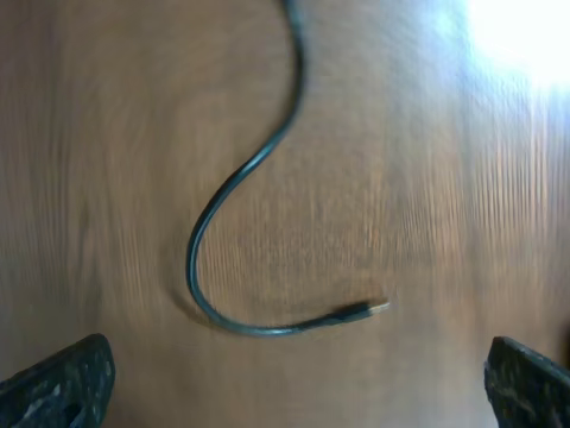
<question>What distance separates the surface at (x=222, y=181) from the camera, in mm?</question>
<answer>246 mm</answer>
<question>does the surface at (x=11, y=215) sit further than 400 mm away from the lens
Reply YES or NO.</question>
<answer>NO</answer>
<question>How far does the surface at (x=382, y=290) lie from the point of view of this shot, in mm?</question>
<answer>246 mm</answer>
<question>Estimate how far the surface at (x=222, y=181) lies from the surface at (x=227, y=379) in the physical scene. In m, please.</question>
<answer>0.137 m</answer>
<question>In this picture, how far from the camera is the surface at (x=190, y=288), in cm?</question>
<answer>25.9 cm</answer>
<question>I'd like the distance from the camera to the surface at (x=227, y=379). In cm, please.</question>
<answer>26.7 cm</answer>
